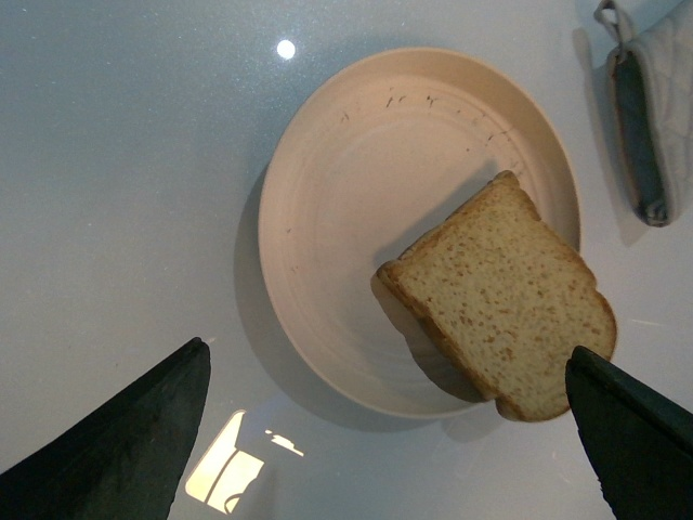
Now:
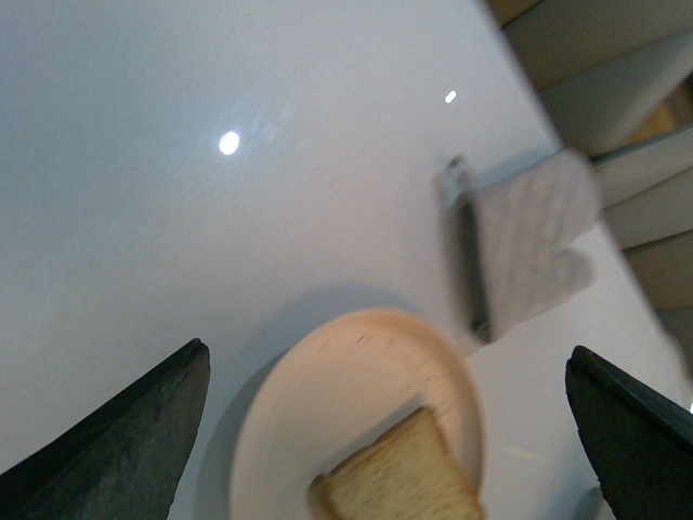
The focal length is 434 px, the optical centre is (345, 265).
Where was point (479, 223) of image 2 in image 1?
[646, 81]
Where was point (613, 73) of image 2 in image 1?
out of view
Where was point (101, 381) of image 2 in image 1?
[281, 330]
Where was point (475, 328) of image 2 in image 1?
[644, 209]
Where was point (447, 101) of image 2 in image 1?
out of view
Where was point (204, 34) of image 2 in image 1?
out of view
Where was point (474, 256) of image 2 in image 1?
[640, 123]
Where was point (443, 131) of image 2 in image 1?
out of view
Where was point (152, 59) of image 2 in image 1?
out of view
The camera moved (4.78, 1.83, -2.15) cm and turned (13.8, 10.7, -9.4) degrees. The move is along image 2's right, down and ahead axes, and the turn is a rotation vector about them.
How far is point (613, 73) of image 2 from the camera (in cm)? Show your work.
Match in image 1: out of view, so can't triangulate
Depth ≈ 55.8 cm
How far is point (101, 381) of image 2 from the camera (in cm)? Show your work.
Match in image 1: (281, 330)
Lens distortion: small
With the camera's turn undone = (281, 330) rotated by (-13.8, -10.7, 9.4) degrees = (167, 429)
Parallax in x = 167 − 101 = 66 px
Pixels from centre = 167 − 345 = -178 px
Depth = (focal length × move right − pixels from centre × move ahead) / parallax = (434 × 4.78 − (-178) × (-2.15)) / 66 = (2074.52 − 382.7) / 66 = 1691.82 / 66 = 25.6 cm
